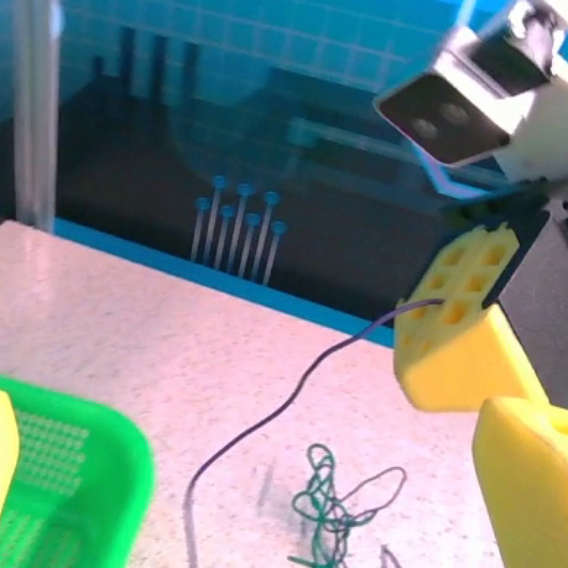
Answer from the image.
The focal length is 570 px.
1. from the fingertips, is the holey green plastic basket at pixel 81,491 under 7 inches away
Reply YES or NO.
NO
